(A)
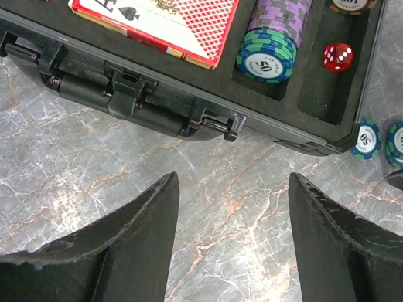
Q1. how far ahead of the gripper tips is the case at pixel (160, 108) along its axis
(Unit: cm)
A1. 9.5 cm

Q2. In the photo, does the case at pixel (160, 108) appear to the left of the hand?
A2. yes

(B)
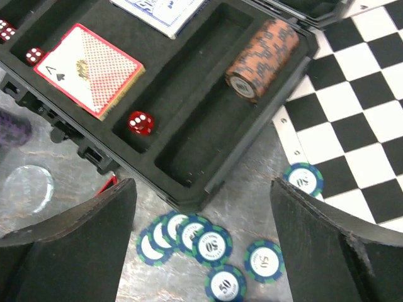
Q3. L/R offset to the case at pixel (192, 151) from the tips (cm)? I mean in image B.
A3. left by 1.1 cm

